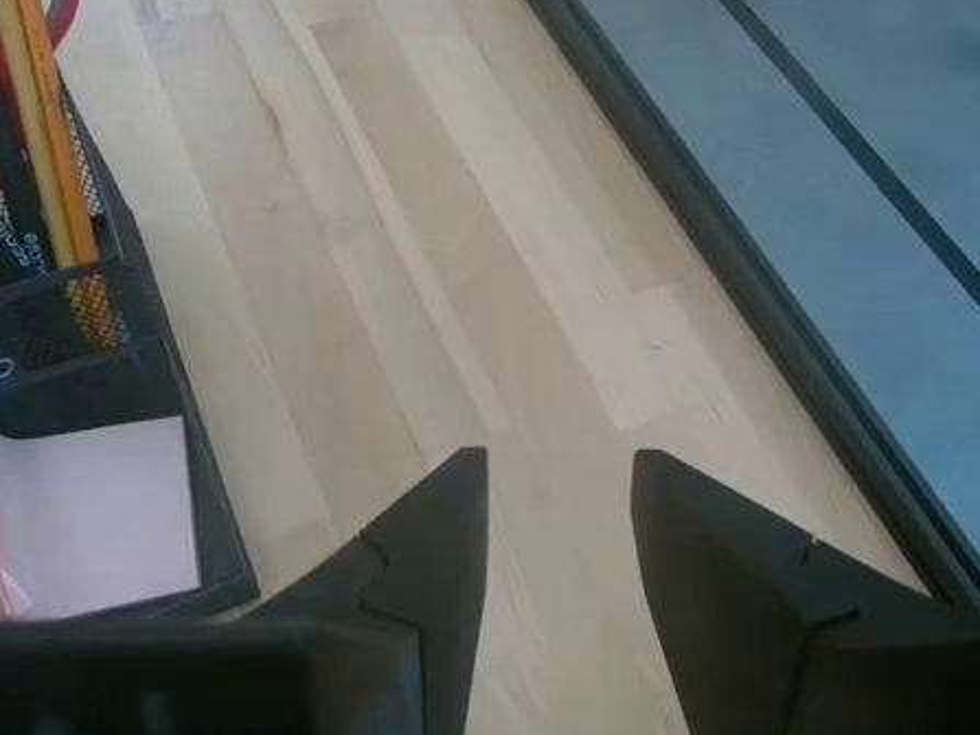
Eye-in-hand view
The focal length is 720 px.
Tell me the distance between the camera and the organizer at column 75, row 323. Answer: 26.7 centimeters
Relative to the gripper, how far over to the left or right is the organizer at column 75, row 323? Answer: 16.7 centimeters to the left
